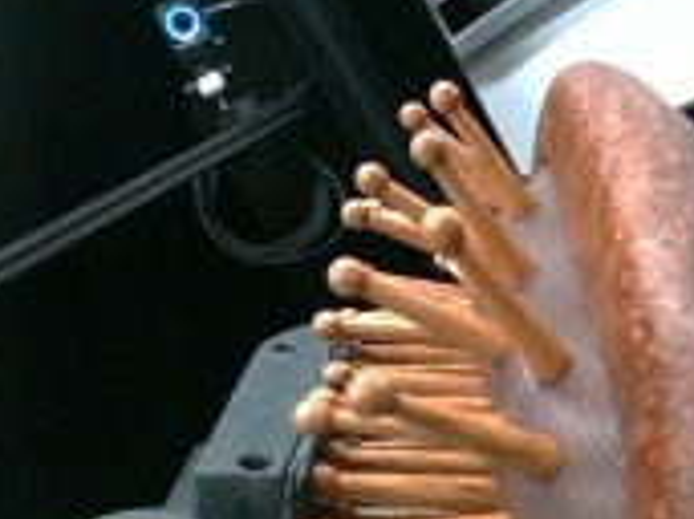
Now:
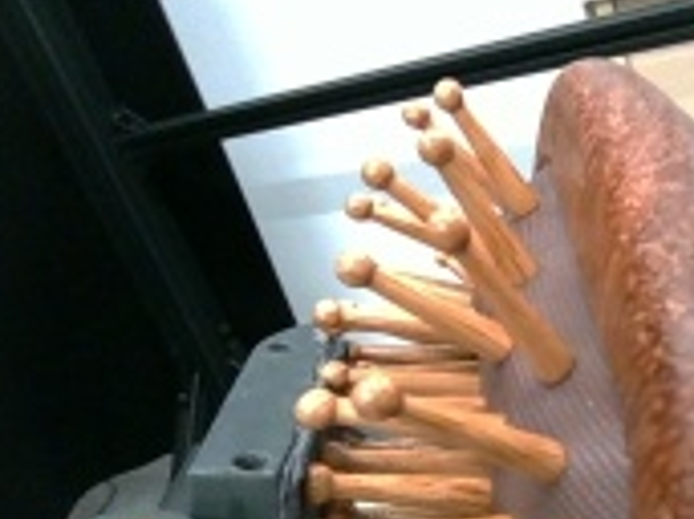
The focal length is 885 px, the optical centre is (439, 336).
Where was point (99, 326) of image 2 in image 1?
hidden
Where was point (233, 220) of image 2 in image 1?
hidden
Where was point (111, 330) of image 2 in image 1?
hidden
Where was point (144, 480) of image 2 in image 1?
out of view
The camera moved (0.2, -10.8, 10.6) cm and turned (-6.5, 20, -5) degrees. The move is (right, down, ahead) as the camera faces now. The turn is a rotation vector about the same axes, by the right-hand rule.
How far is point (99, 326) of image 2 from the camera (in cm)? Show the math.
Same point in image 1: hidden, so can't triangulate
Depth ≈ 148.6 cm
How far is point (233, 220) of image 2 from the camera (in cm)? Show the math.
Same point in image 1: hidden, so can't triangulate
Depth ≈ 143.4 cm
